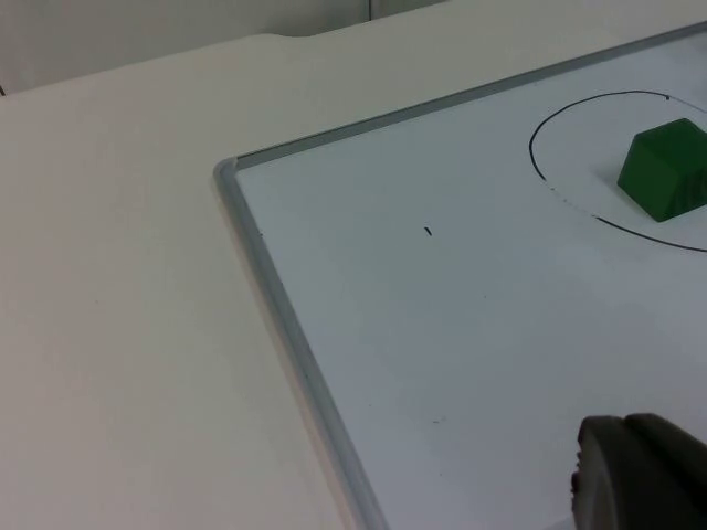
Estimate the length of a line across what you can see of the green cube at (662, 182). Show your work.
Real span ~ 7.0 cm
Opposite edges: (662, 126), (662, 221)
Span in pixels = 221 - 126 = 95 px
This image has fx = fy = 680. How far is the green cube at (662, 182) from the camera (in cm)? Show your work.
Distance = focal length * real span / span in pixels = 680 * 7.0 / 95 = 50.1 cm
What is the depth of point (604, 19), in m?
0.722
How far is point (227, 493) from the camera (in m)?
0.393
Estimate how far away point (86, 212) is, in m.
0.556
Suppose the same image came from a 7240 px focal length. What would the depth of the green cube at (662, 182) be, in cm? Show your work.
Distance = focal length * real span / span in pixels = 7240 * 7.0 / 95 = 533.5 cm
